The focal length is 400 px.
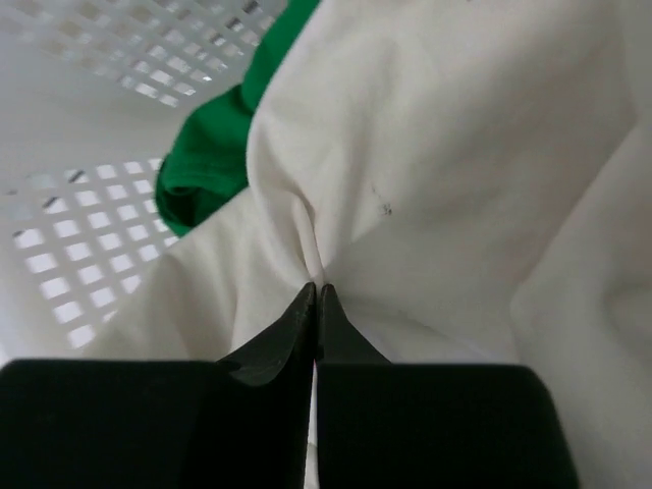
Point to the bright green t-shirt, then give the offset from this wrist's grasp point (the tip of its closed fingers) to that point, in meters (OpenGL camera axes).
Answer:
(219, 138), offset (-0.044, 0.063, -0.021)

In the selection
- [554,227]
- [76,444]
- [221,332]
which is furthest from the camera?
[221,332]

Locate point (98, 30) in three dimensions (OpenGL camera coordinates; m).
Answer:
(-0.090, 0.080, -0.150)

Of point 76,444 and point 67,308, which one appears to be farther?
point 67,308

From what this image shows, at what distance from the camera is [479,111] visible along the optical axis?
129mm

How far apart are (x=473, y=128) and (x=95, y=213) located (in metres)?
0.152

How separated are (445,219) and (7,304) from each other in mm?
156

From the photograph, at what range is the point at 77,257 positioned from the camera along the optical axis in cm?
15.6

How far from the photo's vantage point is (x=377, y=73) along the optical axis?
0.140 m

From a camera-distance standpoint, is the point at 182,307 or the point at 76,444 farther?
the point at 182,307

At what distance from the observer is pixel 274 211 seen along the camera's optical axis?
0.495 feet

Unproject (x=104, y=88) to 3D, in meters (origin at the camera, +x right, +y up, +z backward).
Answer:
(-0.098, 0.065, -0.168)

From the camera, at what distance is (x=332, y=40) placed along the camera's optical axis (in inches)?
5.72

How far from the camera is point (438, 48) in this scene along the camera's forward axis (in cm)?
13.3

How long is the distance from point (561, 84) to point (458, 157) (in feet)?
0.128

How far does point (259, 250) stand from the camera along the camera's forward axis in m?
0.156

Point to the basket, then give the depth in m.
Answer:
(92,61), 0.158 m

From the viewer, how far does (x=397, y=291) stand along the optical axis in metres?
0.145

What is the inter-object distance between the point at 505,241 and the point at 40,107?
0.595 feet
